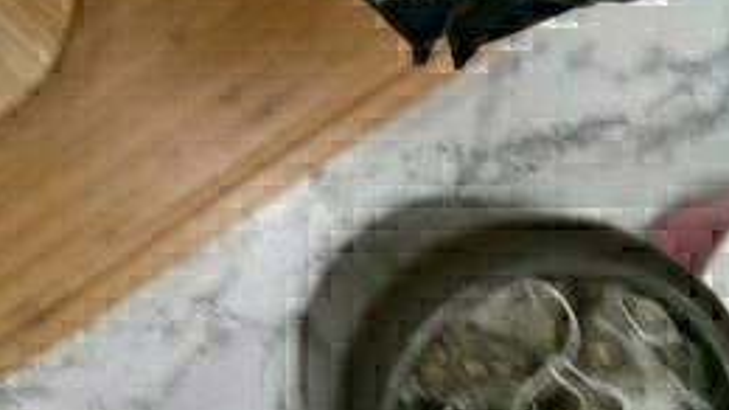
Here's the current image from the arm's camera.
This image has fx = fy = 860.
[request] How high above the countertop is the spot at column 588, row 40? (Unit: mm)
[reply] 0
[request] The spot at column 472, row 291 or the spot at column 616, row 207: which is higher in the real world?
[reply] spot at column 472, row 291
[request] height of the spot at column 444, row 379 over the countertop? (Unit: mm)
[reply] 138
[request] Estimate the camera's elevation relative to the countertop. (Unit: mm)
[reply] 432
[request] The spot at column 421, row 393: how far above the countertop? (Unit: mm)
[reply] 139
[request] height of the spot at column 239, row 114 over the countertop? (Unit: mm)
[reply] 18
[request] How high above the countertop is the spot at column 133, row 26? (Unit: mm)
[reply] 20
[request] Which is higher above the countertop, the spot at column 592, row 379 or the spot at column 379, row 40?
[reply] spot at column 592, row 379
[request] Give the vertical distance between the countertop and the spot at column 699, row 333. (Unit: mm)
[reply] 139
